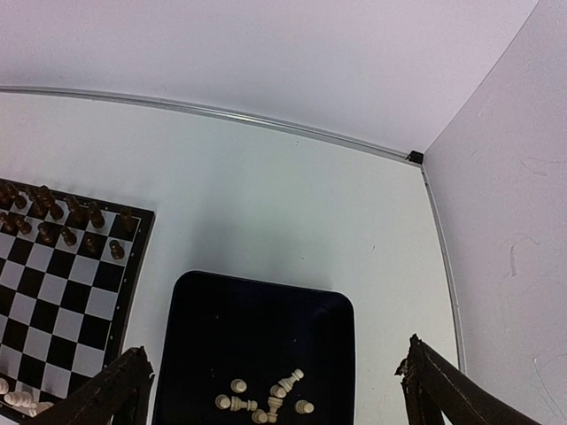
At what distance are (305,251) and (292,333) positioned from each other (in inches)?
4.37

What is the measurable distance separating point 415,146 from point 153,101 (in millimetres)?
523

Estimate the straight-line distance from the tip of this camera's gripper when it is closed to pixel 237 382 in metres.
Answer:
0.218

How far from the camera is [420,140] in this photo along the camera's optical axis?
1.861ft

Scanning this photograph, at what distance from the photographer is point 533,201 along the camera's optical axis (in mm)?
316

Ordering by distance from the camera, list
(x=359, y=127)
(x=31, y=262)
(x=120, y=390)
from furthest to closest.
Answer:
(x=359, y=127)
(x=31, y=262)
(x=120, y=390)

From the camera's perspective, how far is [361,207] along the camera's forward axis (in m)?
0.459

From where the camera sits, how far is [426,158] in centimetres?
58.3

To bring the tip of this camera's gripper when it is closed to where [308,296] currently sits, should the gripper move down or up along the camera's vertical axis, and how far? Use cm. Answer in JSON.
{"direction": "down", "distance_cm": 3.5}

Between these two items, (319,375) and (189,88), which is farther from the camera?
(189,88)

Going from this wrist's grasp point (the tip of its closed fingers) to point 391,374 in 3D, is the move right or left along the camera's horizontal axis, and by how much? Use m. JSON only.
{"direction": "right", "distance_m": 0.143}

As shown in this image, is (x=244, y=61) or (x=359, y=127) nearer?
(x=244, y=61)

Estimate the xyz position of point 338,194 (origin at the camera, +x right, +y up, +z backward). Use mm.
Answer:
(95, 28, -462)

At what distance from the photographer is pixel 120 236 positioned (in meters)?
0.323

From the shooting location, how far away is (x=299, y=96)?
0.507 metres

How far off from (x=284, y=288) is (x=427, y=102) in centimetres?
43.1

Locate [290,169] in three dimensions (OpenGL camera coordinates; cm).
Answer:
(2.0, 6.6, -46.4)

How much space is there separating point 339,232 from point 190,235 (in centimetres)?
20.3

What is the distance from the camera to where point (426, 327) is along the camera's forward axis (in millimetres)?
373

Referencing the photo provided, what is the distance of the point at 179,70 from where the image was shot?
0.461m

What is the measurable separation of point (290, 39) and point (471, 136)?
0.353 m

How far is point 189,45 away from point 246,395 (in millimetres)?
492

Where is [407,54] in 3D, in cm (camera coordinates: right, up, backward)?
(21.1, 25.5, -41.5)

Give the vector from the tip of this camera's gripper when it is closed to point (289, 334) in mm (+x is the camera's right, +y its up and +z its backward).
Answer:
(14, -86, -233)

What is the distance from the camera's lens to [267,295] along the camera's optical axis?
0.308m

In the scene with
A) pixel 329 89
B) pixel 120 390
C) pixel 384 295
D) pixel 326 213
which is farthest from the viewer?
pixel 329 89
